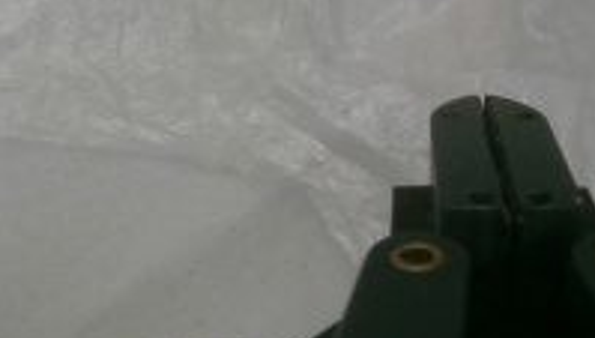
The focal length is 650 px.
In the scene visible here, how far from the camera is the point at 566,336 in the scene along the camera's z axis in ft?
0.244

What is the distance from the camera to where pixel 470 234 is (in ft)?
0.261

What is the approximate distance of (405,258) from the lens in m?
0.075

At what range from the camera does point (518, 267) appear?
7.8 centimetres

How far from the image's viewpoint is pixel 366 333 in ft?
0.207

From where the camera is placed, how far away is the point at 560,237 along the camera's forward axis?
0.077 m
